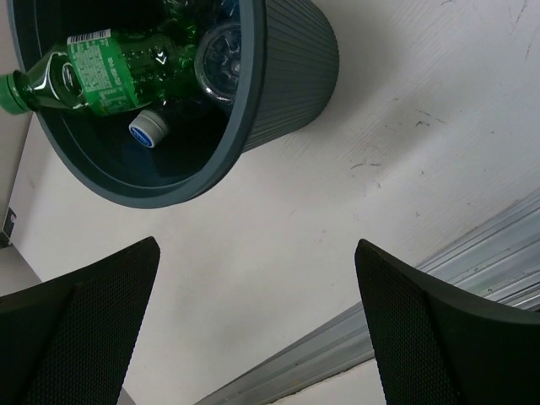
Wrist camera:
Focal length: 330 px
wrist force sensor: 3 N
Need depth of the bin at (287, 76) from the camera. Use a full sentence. Measured from the camera, the bin at (287, 76) is 24.7 centimeters away.
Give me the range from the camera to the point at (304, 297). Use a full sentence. The image puts the point at (304, 297) at a depth of 50.9 centimeters.
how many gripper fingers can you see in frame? Two gripper fingers are visible, one on each side at the bottom.
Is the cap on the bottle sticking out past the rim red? No, that cap is green.
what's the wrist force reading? The wrist force sensor reads 3 N.
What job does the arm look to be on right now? It looks like it's handling plastic bottles at a bin, either dropping them in or picking them out.
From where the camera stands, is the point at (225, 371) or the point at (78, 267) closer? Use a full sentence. From the camera's viewpoint, the closer of the point at (225, 371) and the point at (78, 267) is the point at (225, 371).
